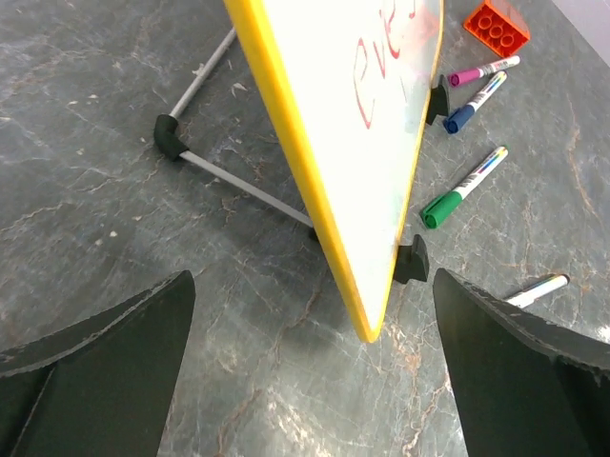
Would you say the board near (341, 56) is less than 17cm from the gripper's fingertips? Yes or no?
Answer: Yes
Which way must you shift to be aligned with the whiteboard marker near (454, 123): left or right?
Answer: Right
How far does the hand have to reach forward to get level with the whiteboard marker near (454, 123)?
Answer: Approximately 0.206m
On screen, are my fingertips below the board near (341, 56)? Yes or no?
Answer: Yes
